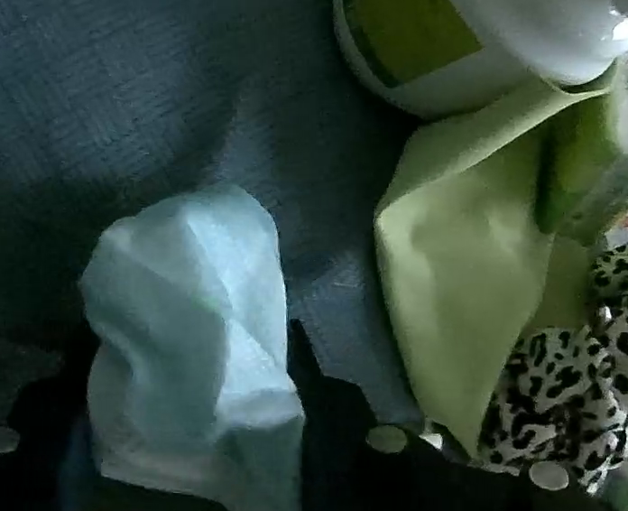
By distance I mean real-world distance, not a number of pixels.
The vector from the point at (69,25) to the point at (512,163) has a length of 12.1 centimetres.
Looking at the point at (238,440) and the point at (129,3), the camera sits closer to the point at (238,440).
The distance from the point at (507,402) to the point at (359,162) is 7.7 centimetres.
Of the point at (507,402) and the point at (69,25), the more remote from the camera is the point at (507,402).
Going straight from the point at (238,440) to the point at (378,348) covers 6.3 centimetres.
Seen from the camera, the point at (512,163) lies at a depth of 15.0 centimetres.
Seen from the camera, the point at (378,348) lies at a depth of 14.3 centimetres.
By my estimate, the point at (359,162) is 13.8 centimetres from the camera.
